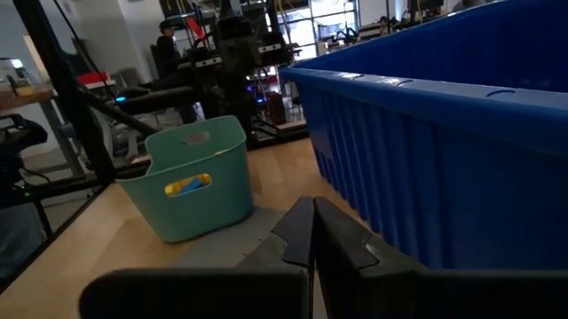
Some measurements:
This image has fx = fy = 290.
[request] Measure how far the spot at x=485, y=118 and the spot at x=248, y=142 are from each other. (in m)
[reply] Approximately 0.681 m
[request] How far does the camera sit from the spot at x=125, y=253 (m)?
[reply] Approximately 0.429 m
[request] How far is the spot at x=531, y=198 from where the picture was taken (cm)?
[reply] Approximately 12.2 cm
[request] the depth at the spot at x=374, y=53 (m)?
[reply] Approximately 0.537 m
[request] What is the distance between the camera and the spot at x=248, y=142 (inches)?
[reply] Approximately 30.4 in
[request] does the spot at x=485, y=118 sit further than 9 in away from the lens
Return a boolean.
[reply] False
